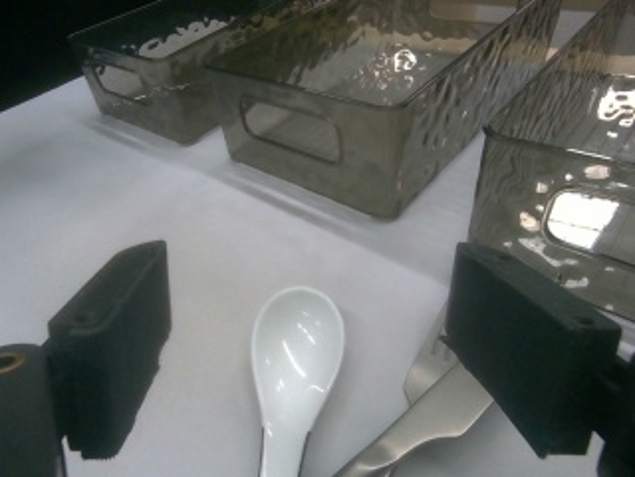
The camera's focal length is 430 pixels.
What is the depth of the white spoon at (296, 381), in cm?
19.4
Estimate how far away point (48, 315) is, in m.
0.25
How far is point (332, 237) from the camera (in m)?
0.27
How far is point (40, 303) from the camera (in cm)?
26.1
